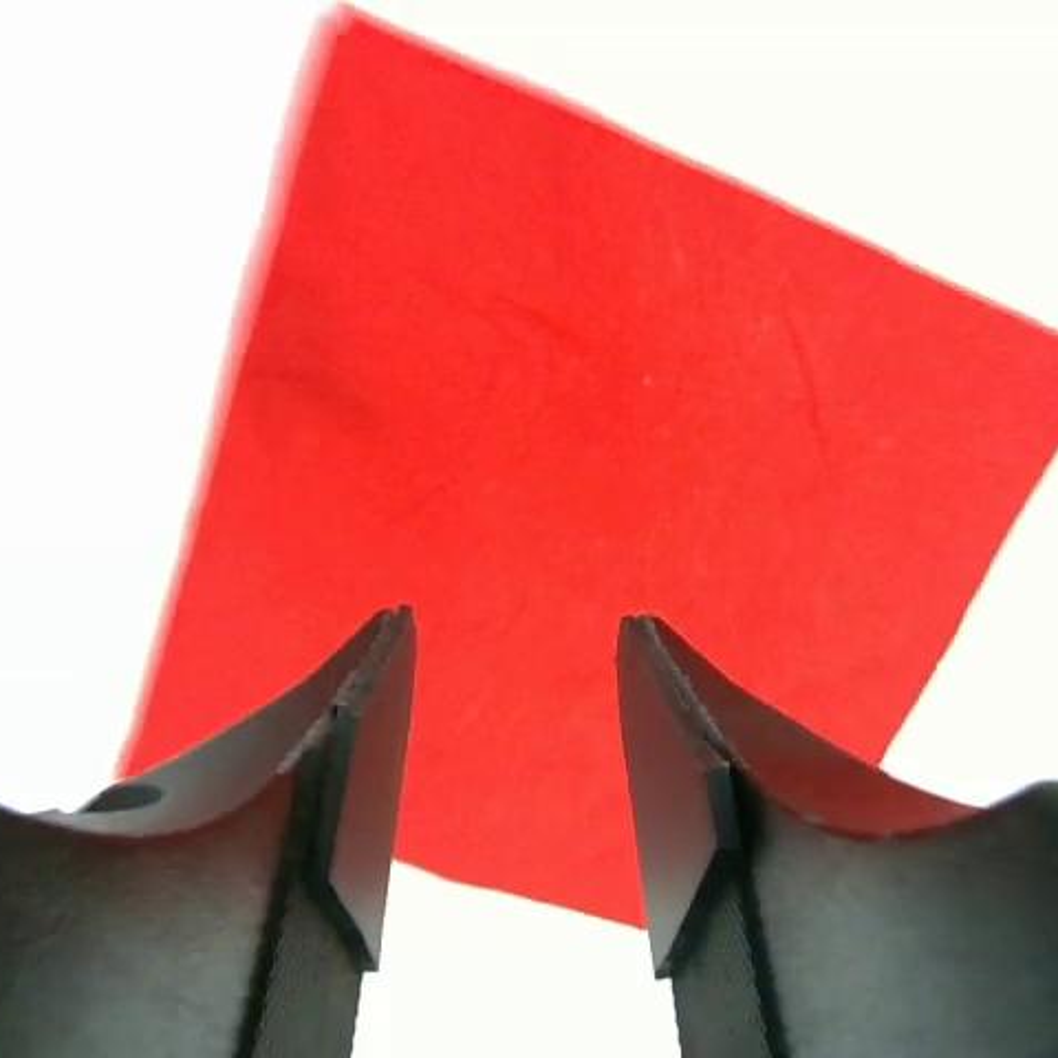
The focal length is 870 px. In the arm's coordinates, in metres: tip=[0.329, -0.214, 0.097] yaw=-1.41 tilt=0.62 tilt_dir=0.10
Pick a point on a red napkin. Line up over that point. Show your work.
Red napkin: at (563, 384)
Where the gripper would land: (503, 527)
Error right in the image ≈ 0.015 m
Error up in the image ≈ 0.037 m
Image right, in the arm's axes = (cos(yaw), sin(yaw)) = (cos(-1.41), sin(-1.41)) = (0.160, -0.987)
Image up, in the arm's axes = (-sin(yaw), cos(yaw)) = (0.987, 0.160)
Move = error right × image right + error up × image up = 0.015 × (0.160, -0.987) + 0.037 × (0.987, 0.160) = (0.039, -0.009) m
Goal = tip + move = (0.329, -0.214) + (0.039, -0.009) = (0.368, -0.223) m
Distance to move = √(0.039² + (-0.009)²) = 0.040 m
Already lined up (within 0.02 m)? 0.040 ≥ 0.02, so no
